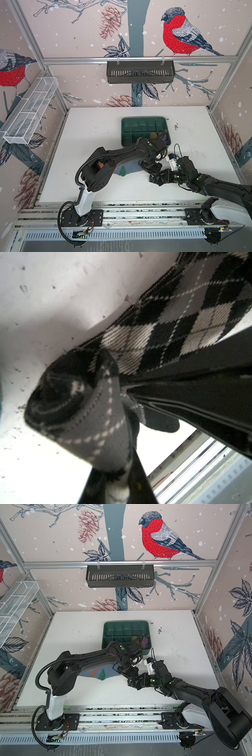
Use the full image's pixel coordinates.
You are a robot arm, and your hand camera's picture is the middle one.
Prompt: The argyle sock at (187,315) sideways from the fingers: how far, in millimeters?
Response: Right 51 mm.

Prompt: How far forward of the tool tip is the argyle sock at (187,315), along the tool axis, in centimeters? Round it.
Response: 5 cm.

